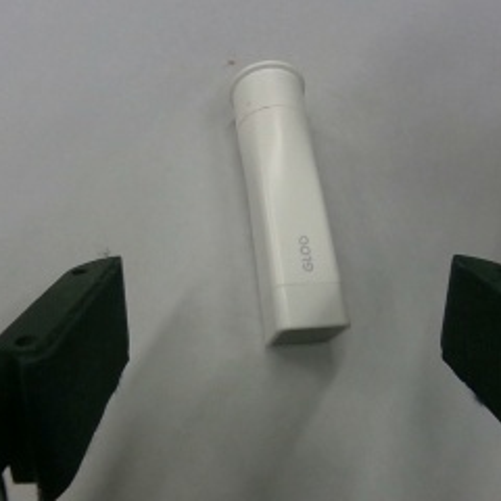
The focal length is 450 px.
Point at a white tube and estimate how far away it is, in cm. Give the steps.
Position in the image: (289, 205)
Endpoints: (250, 207), (322, 197)
Span in the image = √((322 − 250)² + (207 − 197)²) = 73 px
Actual span ≈ 2.2 cm
Depth = focal length × actual span / span in the image = 450 × 2.2 / 73 = 13.6 cm
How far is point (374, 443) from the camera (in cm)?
12.4
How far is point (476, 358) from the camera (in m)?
0.087
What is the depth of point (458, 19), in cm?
22.5
